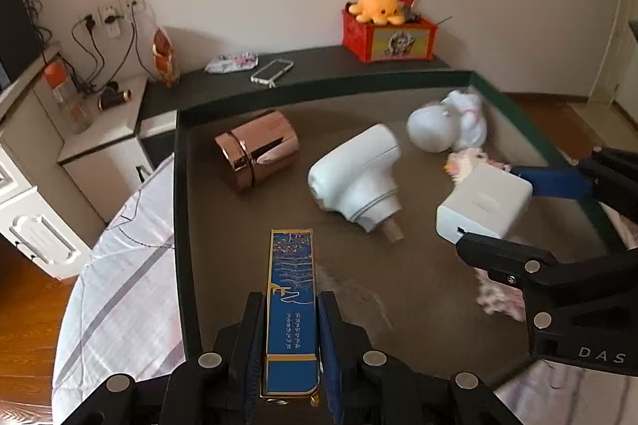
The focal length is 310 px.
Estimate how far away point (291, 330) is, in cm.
9.8
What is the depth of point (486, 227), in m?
0.12
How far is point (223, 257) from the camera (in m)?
0.19
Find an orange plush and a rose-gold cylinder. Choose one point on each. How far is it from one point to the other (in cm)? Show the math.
Orange plush: at (376, 5), depth ≈ 82.6 cm
Rose-gold cylinder: at (260, 146), depth ≈ 19.7 cm
Difference across the image ≈ 77.0 cm
Depth difference = 82.6 - 19.7 = 62.9 cm
Total distance = sqrt(difference across the image^2 + depth difference^2) = sqrt(77.0^2 + 62.9^2) = 99.4 cm
